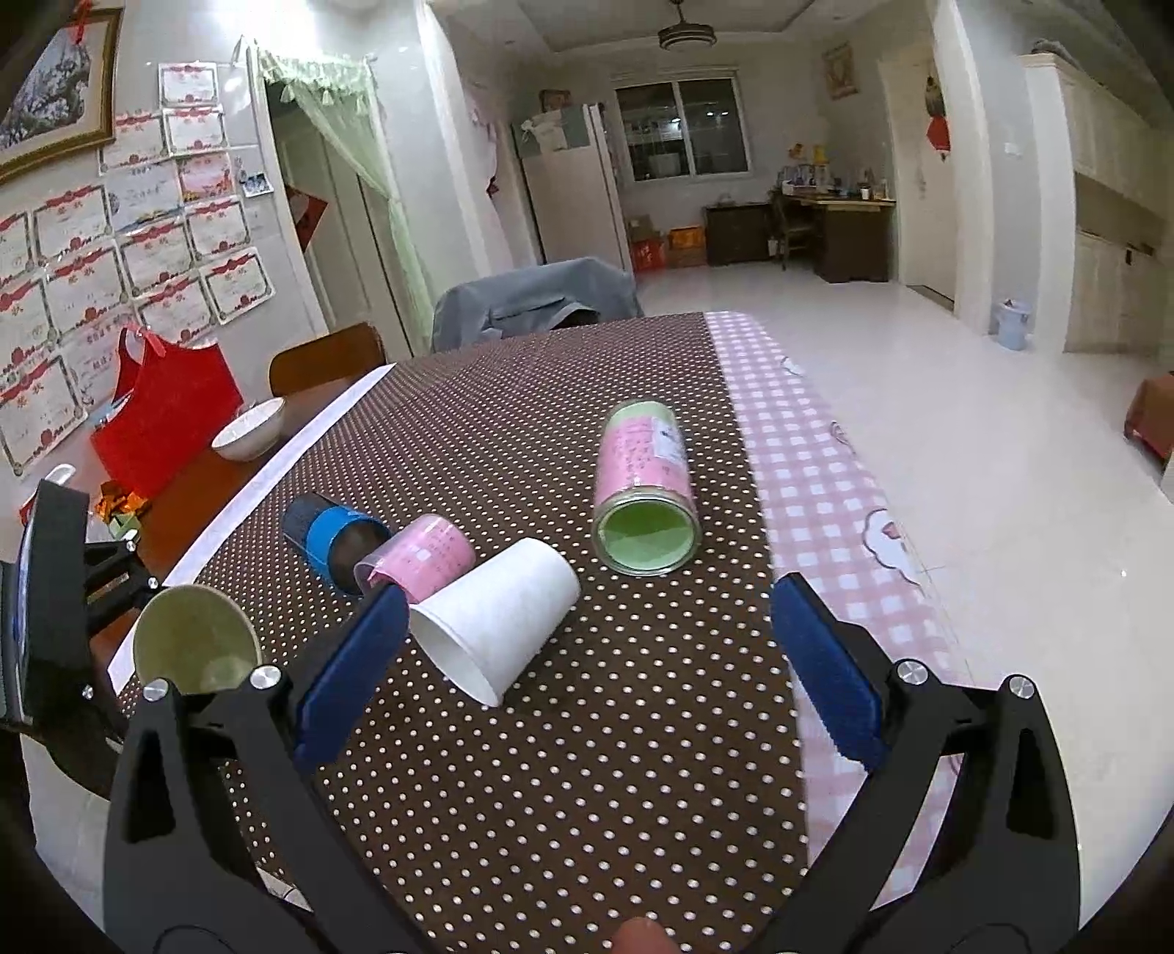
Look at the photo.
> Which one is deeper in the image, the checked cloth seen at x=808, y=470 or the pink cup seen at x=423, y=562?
The checked cloth
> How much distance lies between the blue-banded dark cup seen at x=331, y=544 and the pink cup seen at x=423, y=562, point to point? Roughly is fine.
3 in
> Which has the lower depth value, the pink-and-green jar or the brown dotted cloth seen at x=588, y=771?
The brown dotted cloth
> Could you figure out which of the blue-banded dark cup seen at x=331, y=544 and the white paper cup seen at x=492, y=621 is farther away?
The blue-banded dark cup
